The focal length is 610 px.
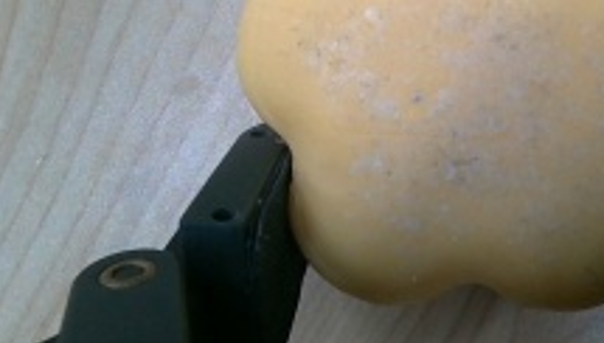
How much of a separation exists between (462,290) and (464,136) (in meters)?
0.048

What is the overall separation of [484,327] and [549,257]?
0.042 m

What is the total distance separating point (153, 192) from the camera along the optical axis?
0.396 feet

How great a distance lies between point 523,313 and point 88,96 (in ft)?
0.293

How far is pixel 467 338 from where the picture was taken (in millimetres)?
110

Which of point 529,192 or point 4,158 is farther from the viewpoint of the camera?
point 4,158

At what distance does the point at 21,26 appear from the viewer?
0.396 ft

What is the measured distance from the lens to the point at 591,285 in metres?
0.073

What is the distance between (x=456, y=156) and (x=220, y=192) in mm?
30

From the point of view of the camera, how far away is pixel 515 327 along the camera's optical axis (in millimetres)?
107

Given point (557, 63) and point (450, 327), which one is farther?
point (450, 327)

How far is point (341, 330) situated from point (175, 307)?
5.6 centimetres

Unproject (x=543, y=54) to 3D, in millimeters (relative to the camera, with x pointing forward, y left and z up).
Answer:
(66, -27, 13)

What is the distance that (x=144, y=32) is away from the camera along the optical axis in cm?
11.4

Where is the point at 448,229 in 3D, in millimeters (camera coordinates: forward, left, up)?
(73, -18, -7)

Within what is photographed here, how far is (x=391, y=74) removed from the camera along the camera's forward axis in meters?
0.071

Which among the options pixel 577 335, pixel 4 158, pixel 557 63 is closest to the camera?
pixel 557 63

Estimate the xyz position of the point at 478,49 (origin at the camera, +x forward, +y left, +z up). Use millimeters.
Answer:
(67, -20, 14)

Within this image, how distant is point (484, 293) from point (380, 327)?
2.1 centimetres

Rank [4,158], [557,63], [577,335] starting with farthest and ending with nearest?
[4,158] → [577,335] → [557,63]

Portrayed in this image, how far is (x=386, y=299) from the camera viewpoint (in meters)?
0.081

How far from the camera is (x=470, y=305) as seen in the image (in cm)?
10.9

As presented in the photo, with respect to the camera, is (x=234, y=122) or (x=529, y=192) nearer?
(x=529, y=192)
